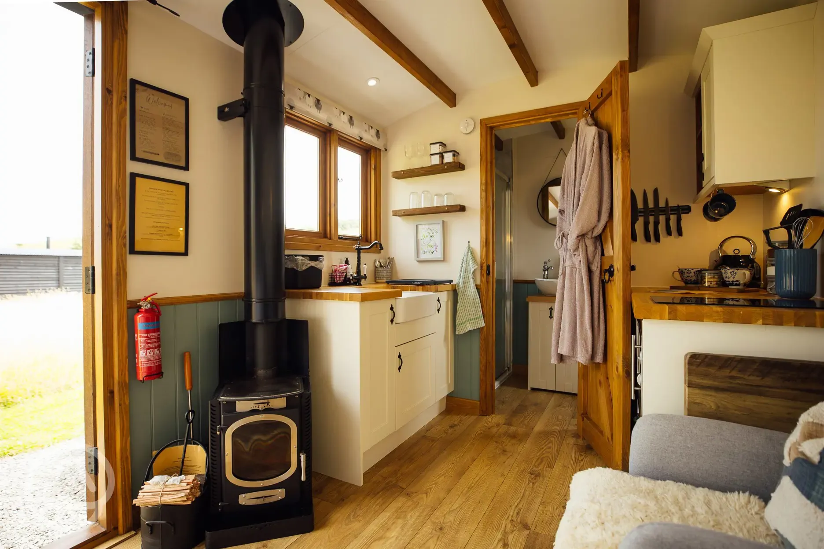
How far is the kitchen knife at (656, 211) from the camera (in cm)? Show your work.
Edges: (655, 187), (656, 242)
True size across the view ≈ 34.8 cm
Size in the image = √((656 - 655)² + (242 - 187)²) = 55 px
Focal length ≈ 400 px
Depth = focal length × true size / size in the image = 400 × 34.8 / 55 = 253.1 cm
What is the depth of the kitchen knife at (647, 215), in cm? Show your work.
Edges: (644, 189), (647, 242)
True size across the view ≈ 33.6 cm
Size in the image = √((647 - 644)² + (242 - 189)²) = 53 px
Depth = focal length × true size / size in the image = 400 × 33.6 / 53 = 253.6 cm
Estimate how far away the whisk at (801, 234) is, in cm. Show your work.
Edges: (800, 216), (799, 248)
True size across the view ≈ 12.4 cm
Size in the image = √((800 - 799)² + (248 - 216)²) = 32 px
Depth = focal length × true size / size in the image = 400 × 12.4 / 32 = 155.0 cm
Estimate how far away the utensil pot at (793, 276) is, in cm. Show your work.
Edges: (795, 248), (795, 299)
True size across the view ≈ 17.9 cm
Size in the image = 299 - 248 = 51 px
Depth = focal length × true size / size in the image = 400 × 17.9 / 51 = 140.4 cm
